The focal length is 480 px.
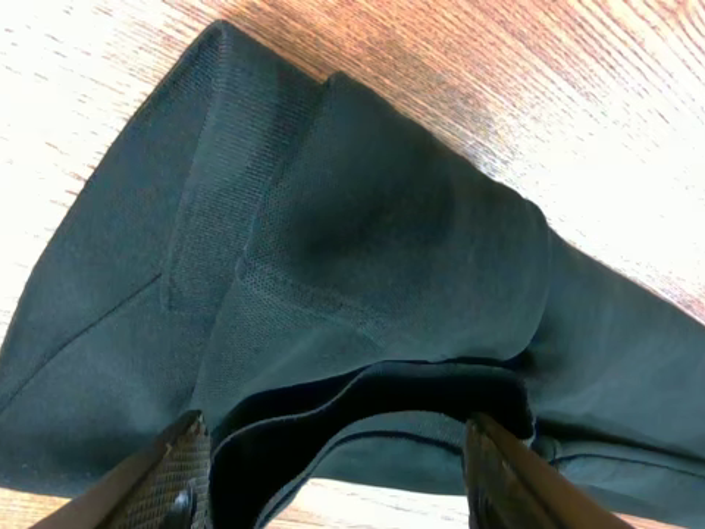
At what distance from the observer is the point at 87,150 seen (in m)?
0.140

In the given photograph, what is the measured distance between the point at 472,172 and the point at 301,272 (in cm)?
7.0

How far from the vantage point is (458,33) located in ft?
0.491

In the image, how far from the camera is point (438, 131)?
0.165m

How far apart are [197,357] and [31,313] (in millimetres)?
58

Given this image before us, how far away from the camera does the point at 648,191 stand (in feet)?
0.661

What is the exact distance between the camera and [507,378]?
8.15 inches

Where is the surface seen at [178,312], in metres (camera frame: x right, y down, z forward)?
(-0.060, 0.017, 0.163)

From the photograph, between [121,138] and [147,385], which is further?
[147,385]

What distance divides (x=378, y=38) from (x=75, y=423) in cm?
18.0

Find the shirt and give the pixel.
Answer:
(354, 265)

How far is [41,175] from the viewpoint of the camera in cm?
14.1

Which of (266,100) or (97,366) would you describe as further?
(97,366)

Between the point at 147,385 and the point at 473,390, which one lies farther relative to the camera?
the point at 473,390

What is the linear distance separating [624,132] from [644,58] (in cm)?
2.7

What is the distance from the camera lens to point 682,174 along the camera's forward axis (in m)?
0.201

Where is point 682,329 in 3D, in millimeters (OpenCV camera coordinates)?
(167, 33, 244)

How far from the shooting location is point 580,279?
0.208 meters
